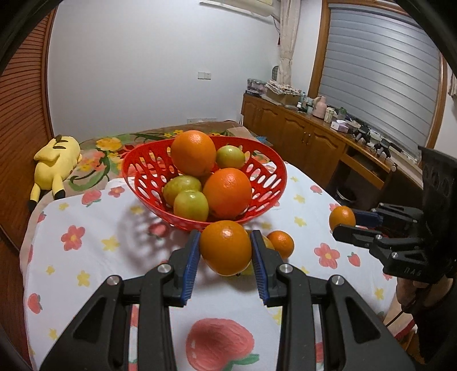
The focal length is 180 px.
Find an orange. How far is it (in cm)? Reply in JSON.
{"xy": [192, 151], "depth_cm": 27.0}
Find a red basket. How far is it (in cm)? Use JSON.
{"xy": [153, 165], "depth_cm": 28.9}
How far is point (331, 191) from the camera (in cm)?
143.8
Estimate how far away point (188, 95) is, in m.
1.822
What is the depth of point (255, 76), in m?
2.002
